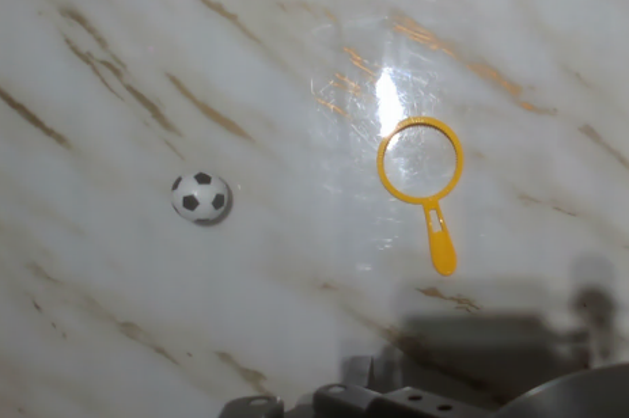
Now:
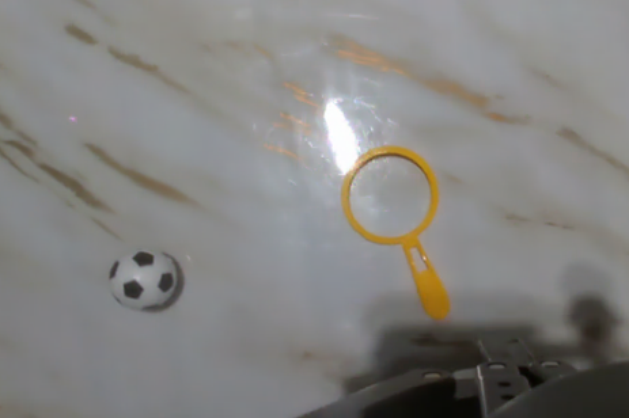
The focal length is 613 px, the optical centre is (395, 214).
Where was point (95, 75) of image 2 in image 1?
[184, 15]
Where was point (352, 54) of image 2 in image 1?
[408, 30]
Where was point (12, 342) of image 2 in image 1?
[82, 232]
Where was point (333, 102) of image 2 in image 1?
[384, 71]
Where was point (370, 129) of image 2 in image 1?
[412, 100]
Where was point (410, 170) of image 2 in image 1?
[442, 141]
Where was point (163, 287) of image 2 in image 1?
[216, 205]
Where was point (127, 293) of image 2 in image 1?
[184, 205]
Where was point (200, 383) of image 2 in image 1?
[232, 294]
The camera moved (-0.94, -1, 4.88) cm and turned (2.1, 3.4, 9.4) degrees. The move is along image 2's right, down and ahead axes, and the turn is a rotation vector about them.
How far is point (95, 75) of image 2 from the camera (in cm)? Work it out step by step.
Match in image 1: (184, 15)
Lens distortion: small
Corrected for the turn = (184, 15) rotated by (-2.1, -3.4, -9.4) degrees = (116, 75)
Disparity in x = 116 − 95 = 21 px
Pixels from centre = 116 − 395 = -279 px
Depth = (focal length × move right − pixels from centre × move ahead) ÷ disparity = (613 × (-0.94) − (-279) × 4.88) ÷ 21 = (-576.22 − (-1361.52)) ÷ 21 = 785.3 ÷ 21 = 37.4 cm
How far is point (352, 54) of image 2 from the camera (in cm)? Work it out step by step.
Match in image 1: (408, 30)
Lens distortion: small
Corrected for the turn = (408, 30) rotated by (-2.1, -3.4, -9.4) degrees = (344, 57)
Disparity in x = 344 − 352 = -8 px, too small to triangulate
Depth ≈ 37.9 cm
